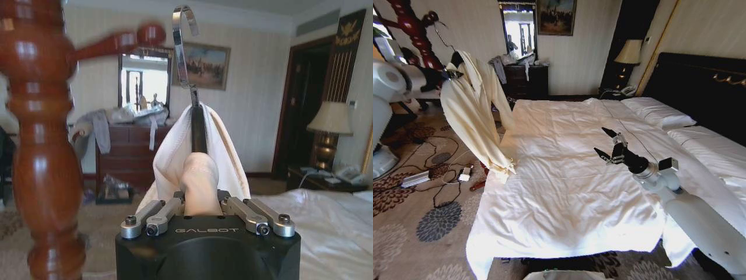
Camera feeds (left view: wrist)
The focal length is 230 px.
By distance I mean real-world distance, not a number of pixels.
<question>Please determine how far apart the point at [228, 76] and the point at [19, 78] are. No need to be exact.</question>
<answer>3.4 m</answer>
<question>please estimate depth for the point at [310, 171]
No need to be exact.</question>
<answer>2.4 m</answer>
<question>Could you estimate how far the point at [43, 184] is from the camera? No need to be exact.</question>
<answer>0.3 m</answer>
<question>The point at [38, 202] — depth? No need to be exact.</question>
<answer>0.3 m</answer>
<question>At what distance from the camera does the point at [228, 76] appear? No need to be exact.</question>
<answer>3.4 m</answer>
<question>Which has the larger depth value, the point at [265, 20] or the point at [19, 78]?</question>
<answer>the point at [265, 20]</answer>
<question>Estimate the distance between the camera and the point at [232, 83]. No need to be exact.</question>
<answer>3.5 m</answer>
